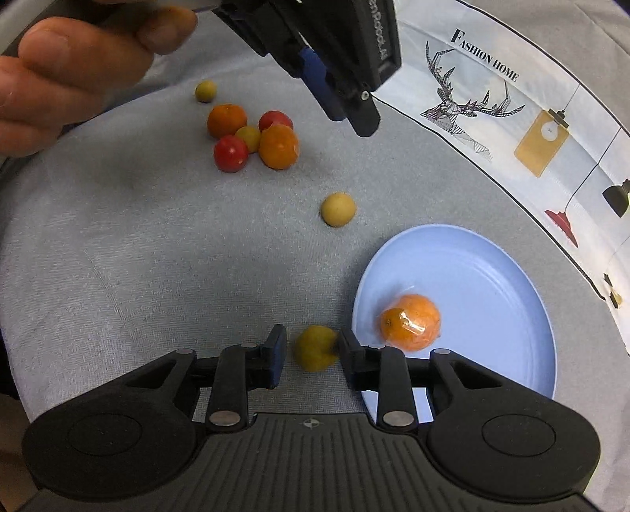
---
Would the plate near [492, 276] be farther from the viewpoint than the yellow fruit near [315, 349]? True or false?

true

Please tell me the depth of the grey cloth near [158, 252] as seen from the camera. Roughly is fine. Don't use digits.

nineteen centimetres

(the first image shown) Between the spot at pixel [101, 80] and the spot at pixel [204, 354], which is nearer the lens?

the spot at pixel [101, 80]

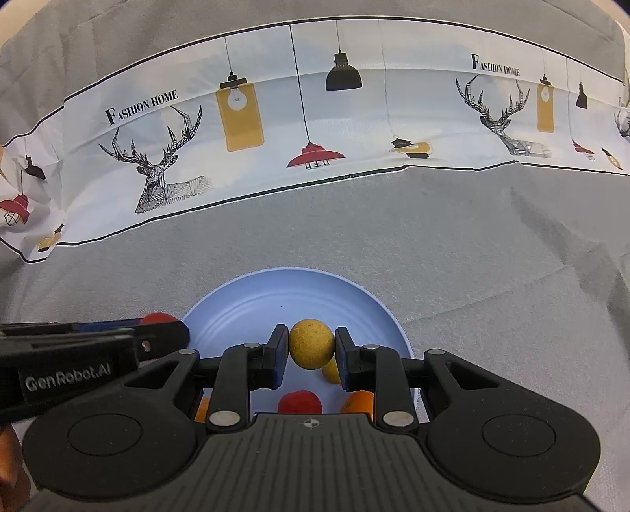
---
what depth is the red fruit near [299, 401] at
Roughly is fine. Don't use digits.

nineteen centimetres

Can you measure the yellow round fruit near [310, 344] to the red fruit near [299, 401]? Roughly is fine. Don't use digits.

eight centimetres

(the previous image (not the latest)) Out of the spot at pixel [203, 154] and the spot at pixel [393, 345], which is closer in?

the spot at pixel [393, 345]

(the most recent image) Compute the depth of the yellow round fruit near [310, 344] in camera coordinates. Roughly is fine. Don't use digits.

thirteen centimetres

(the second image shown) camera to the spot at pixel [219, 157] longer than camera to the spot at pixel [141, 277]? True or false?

true

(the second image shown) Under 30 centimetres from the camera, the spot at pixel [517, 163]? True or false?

false

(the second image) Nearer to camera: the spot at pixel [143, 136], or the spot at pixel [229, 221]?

the spot at pixel [229, 221]

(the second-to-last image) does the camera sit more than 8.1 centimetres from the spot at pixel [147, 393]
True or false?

false

